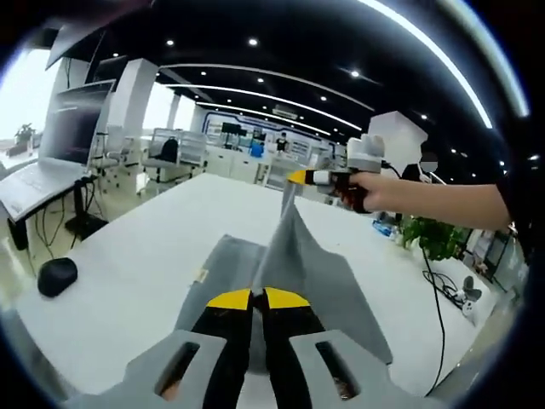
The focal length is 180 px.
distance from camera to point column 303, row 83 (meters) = 3.67
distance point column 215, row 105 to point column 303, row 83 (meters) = 2.90
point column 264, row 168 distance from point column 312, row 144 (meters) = 2.85
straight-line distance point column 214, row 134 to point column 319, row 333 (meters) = 6.03
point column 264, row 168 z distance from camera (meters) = 2.86
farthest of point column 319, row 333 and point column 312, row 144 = point column 312, row 144
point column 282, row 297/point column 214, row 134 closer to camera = point column 282, row 297
